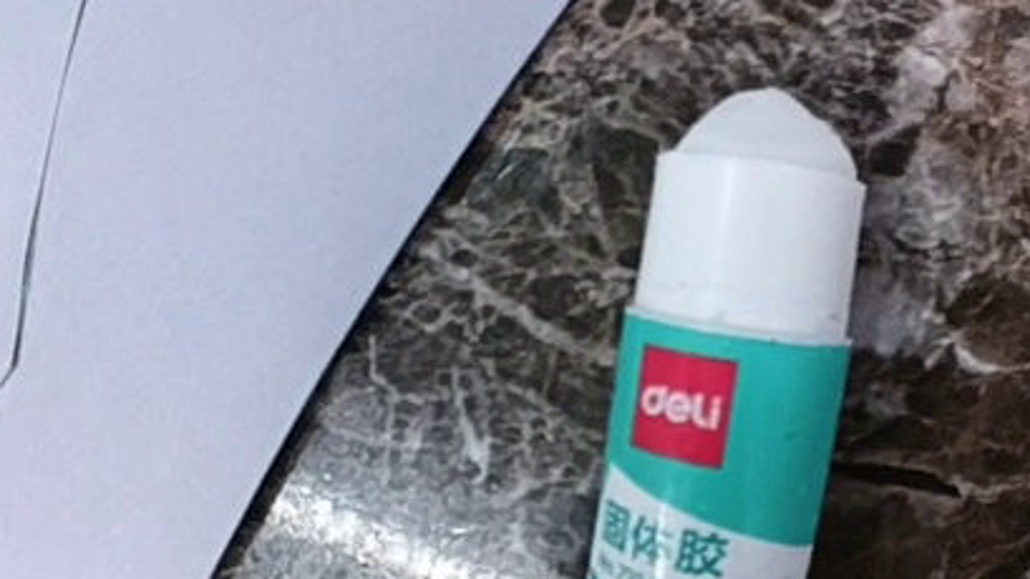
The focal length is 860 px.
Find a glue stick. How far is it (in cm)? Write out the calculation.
Location: (701, 524)
Endpoints: (602, 481), (819, 512)
Span in pixels = sqrt((819 - 602)**2 + (512 - 481)**2) = 219 px
Real span ~ 2.1 cm
Depth = focal length * real span / span in pixels = 860 * 2.1 / 219 = 8.2 cm
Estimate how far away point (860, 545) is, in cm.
9.8
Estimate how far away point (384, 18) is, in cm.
10.5
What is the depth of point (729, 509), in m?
0.08
